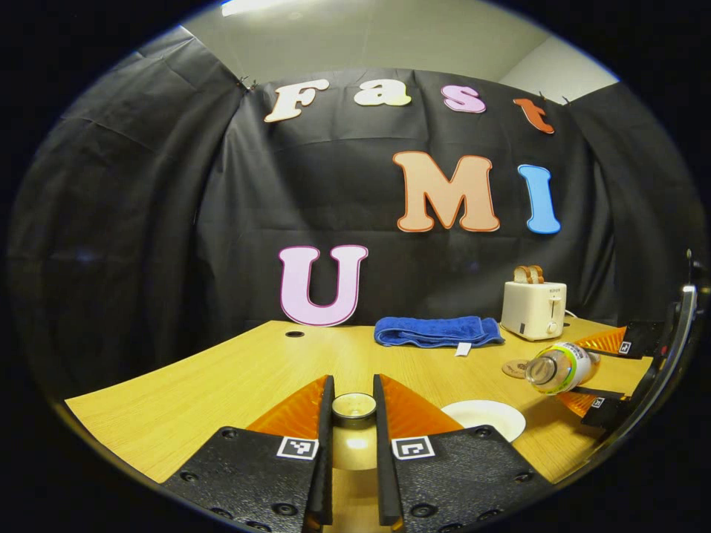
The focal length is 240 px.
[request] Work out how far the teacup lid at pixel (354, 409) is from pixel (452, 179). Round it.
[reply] I'd say 80 cm.
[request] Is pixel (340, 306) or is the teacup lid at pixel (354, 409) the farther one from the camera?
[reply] Pixel (340, 306), I'd say.
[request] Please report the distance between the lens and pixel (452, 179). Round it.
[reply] The depth is 70 cm.
